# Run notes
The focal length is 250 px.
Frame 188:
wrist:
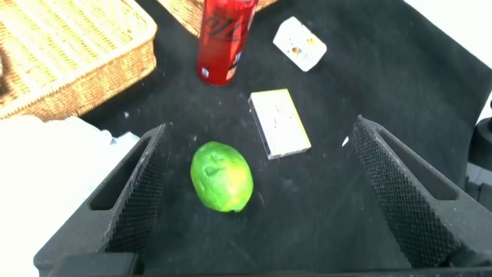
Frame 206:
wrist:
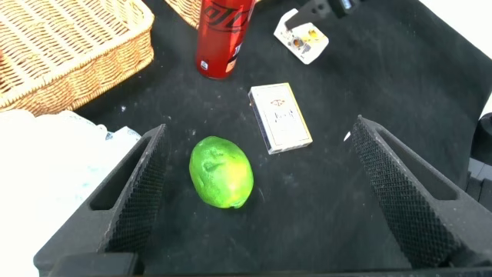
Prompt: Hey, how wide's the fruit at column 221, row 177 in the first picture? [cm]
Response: 6.5 cm

